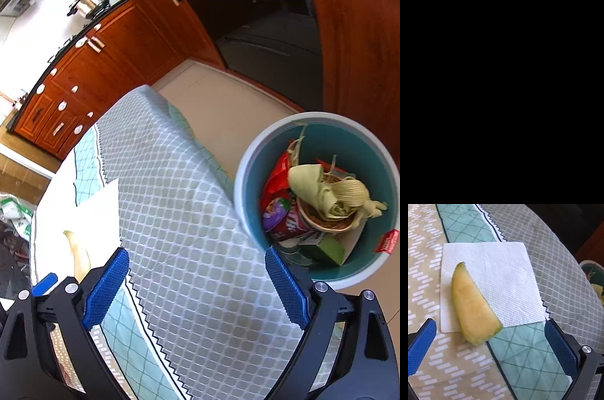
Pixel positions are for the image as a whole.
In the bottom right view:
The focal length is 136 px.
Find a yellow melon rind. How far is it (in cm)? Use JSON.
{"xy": [472, 307], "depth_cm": 14.7}
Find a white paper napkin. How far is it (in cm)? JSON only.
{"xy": [493, 276], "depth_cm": 18.5}
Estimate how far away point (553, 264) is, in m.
0.21
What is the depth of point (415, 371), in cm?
6.4
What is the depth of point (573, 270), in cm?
21.5
